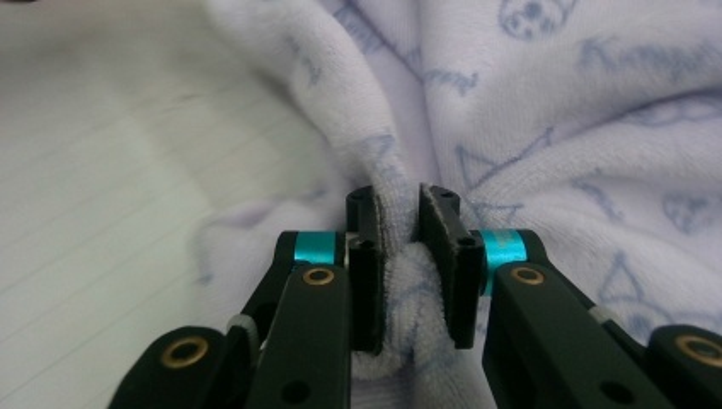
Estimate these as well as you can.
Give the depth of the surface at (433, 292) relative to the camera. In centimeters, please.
roughly 9 cm
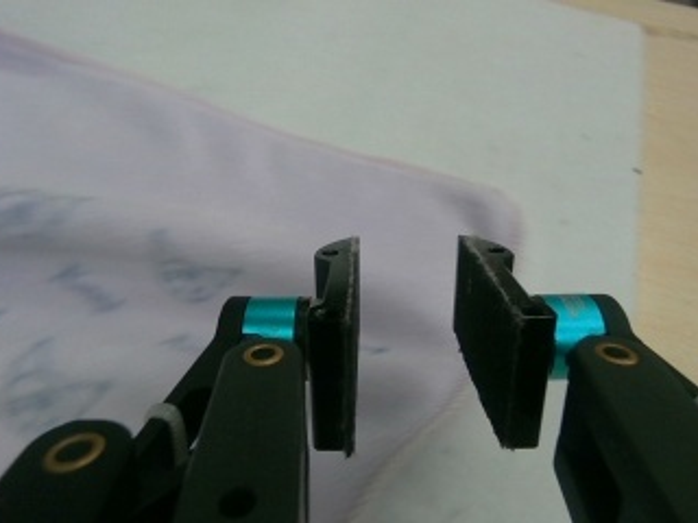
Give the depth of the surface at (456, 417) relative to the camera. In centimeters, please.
roughly 14 cm
